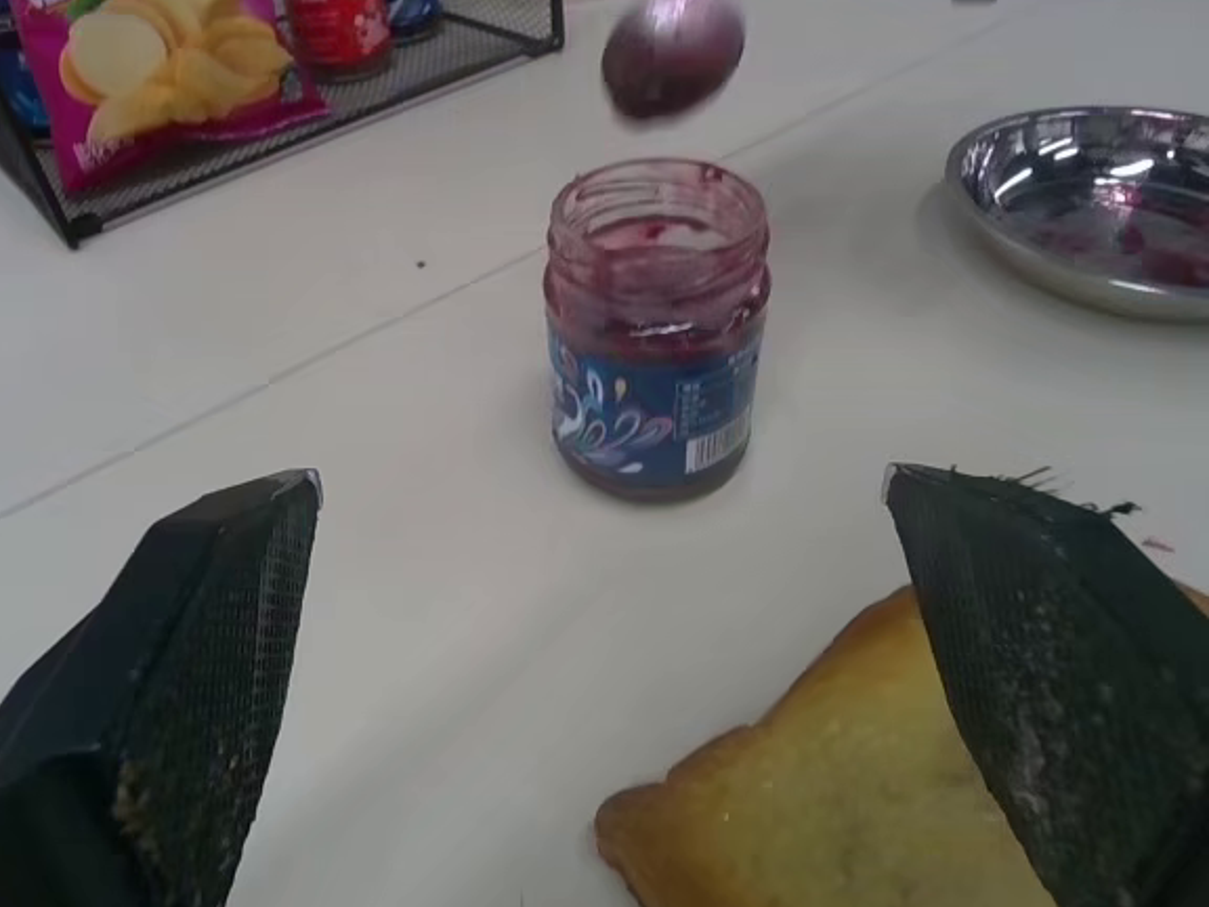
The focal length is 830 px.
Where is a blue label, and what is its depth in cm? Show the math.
Pixel: (651, 427)
Opposite edges: (554, 405), (750, 411)
Apparent size = √((750 - 554)² + (411 - 405)²) = 196 px
True size ≈ 5.2 cm
Distance = focal length × true size / apparent size = 830 × 5.2 / 196 = 22.0 cm
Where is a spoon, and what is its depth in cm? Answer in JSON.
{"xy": [674, 49], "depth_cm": 19.6}
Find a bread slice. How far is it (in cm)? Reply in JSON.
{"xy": [842, 807], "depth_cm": 14.9}
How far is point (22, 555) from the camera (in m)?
0.234
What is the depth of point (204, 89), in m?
0.386
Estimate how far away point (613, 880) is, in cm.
16.1
